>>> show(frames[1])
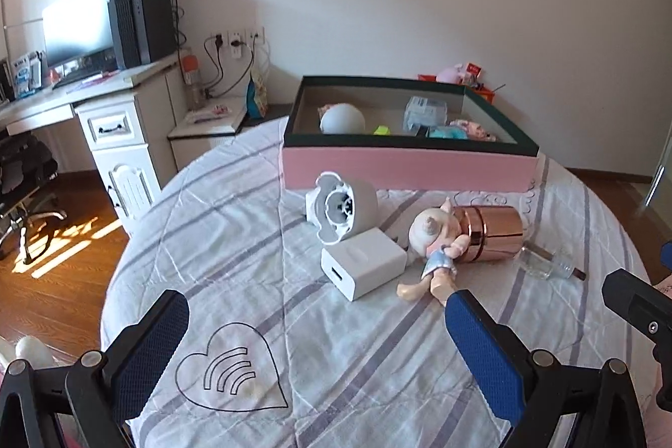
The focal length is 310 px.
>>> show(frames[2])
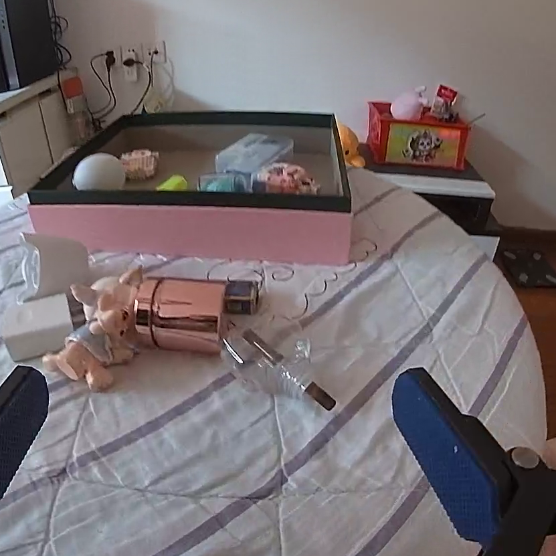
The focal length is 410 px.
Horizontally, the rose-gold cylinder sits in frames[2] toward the left.
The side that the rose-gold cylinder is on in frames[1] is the right.
